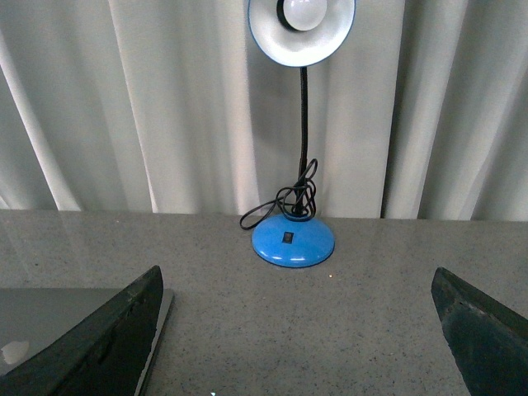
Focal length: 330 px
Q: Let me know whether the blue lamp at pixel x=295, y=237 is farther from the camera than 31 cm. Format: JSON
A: {"estimate": true}
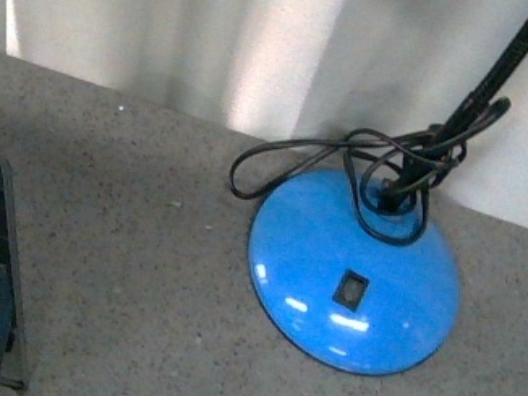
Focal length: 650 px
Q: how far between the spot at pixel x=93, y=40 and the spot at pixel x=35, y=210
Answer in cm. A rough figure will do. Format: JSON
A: {"estimate_cm": 12}
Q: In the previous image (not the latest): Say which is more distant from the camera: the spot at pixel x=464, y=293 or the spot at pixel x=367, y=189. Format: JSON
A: {"estimate": "spot at pixel x=367, y=189"}
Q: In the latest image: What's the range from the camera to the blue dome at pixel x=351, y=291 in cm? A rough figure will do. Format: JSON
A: {"estimate_cm": 39}
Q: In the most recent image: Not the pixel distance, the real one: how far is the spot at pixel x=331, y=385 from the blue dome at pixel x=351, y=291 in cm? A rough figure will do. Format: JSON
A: {"estimate_cm": 6}
